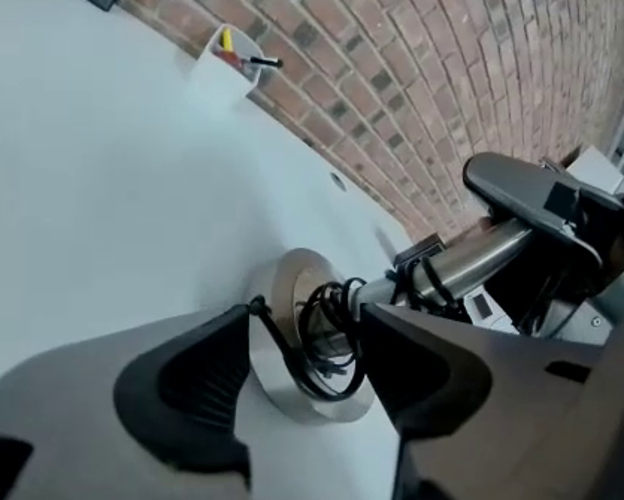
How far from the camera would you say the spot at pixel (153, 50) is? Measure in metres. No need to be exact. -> 0.20m
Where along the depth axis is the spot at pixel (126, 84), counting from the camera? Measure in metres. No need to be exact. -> 0.16m
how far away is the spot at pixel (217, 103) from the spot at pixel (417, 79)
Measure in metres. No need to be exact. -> 0.45m
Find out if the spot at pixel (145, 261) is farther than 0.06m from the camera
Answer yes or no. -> Yes
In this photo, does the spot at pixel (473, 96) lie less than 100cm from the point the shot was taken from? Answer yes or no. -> Yes
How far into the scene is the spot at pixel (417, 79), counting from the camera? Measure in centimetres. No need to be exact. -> 40cm
